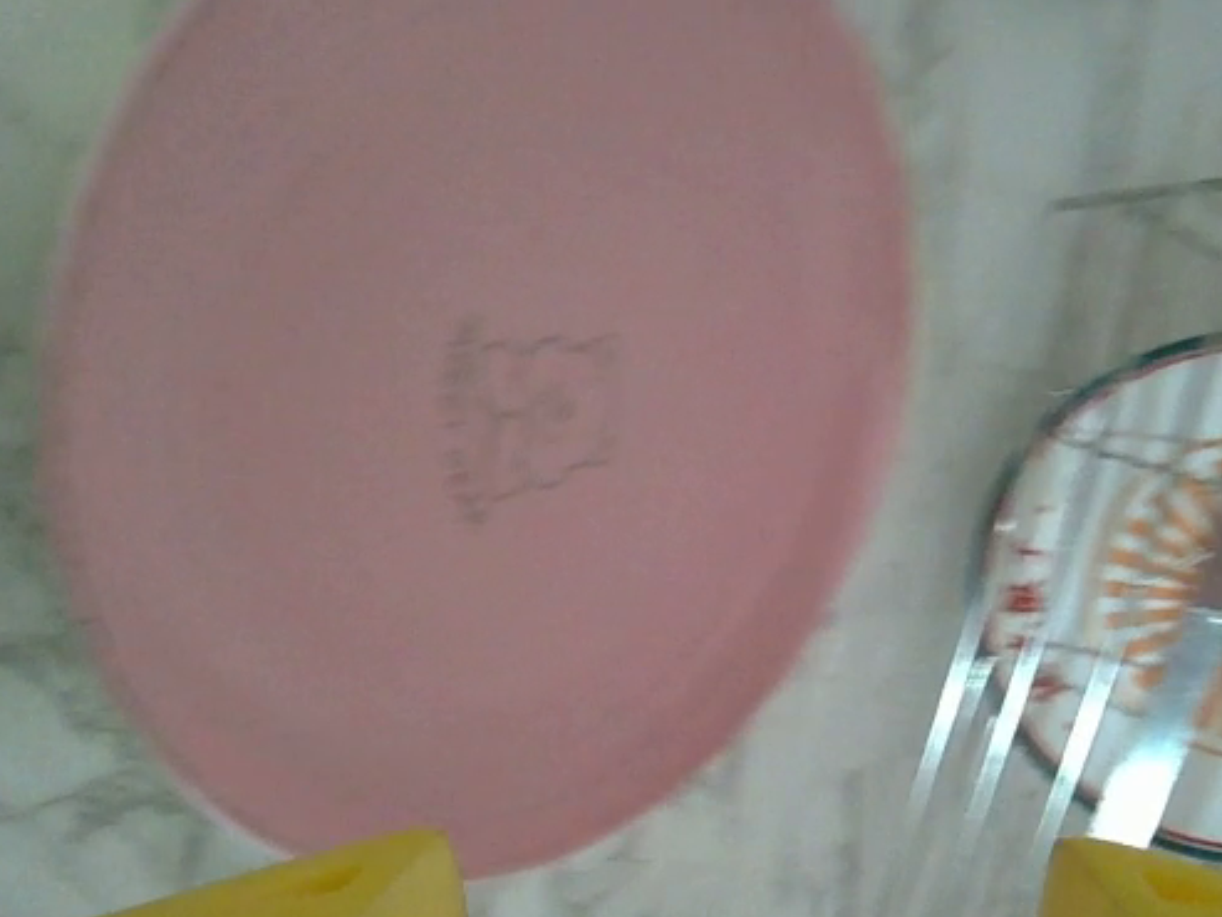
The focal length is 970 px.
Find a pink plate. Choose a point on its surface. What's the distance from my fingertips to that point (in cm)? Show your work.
Where the fingertips would meet: pixel (752, 885), depth ≈ 9.5 cm
Pink plate: pixel (479, 315), depth ≈ 20.3 cm
Forward = object depth - fingertip depth = 20.3 - 9.5 = 10.8 cm
Right of the fingertips ≈ -5.6 cm
Down from the fingertips ≈ -8.6 cm
Total distance = √(forward² + right² + down²) = √(10.8² + (-5.6)² + (-8.6)²) = 14.9 cm
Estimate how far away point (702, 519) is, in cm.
26.4
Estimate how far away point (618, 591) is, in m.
0.26
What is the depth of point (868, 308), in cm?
25.4
